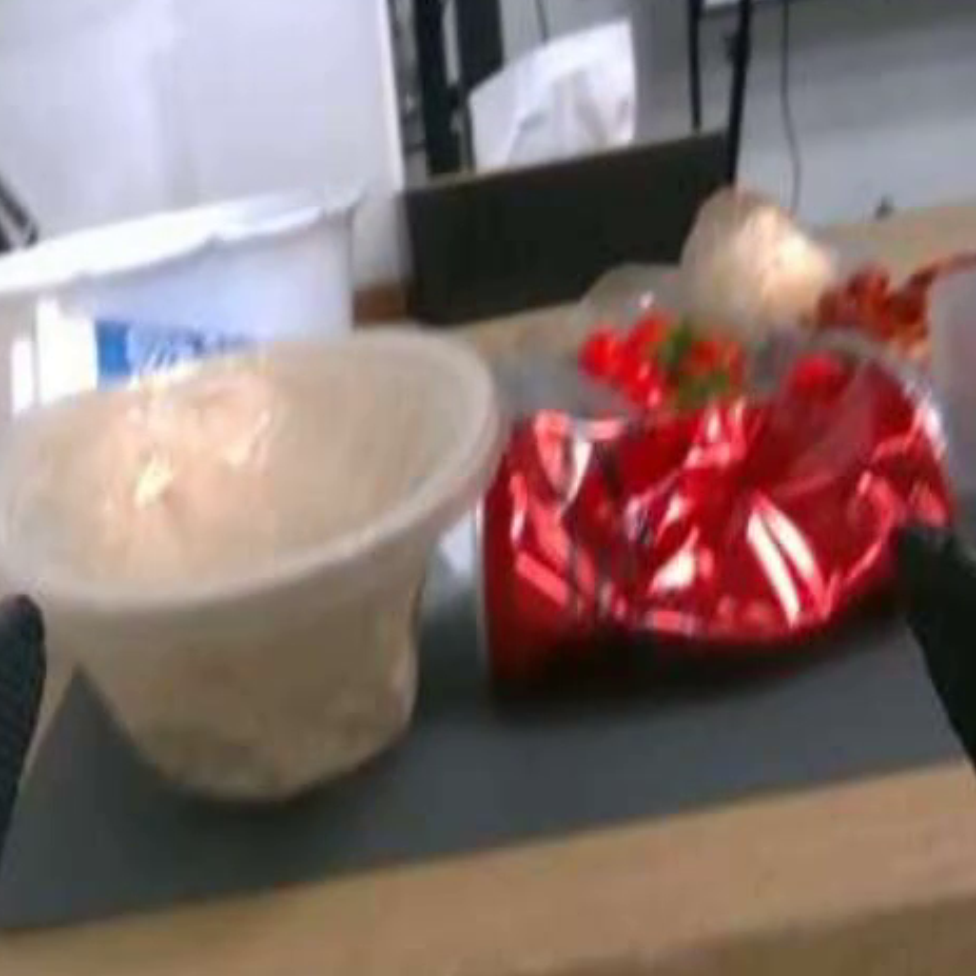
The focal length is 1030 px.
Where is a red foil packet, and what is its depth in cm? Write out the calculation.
Location: (730, 528)
Edges: (484, 569), (942, 465)
Size in pixels = sqrt((942 - 484)^2 + (569 - 465)^2) = 470 px
Physical size ≈ 12.1 cm
Distance from the camera = focal length * physical size / size in pixels = 1030 * 12.1 / 470 = 26.5 cm
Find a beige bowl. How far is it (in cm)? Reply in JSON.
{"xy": [218, 528], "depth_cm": 34.2}
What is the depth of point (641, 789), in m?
0.241
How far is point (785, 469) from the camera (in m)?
0.285
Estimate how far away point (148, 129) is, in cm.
78.5
